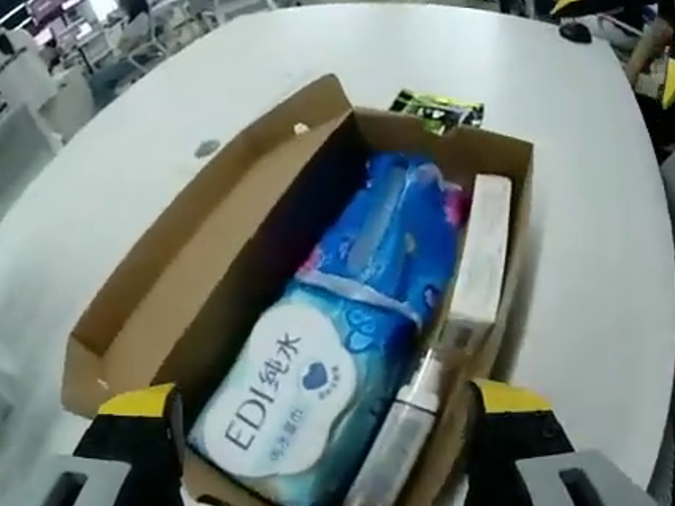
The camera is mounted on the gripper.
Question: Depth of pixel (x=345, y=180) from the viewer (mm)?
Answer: 278 mm

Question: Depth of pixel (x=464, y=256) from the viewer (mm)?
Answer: 199 mm

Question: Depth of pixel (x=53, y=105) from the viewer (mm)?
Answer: 1626 mm

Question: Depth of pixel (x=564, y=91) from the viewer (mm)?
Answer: 385 mm

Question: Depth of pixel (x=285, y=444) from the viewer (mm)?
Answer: 157 mm

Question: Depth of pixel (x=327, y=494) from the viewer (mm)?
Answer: 152 mm

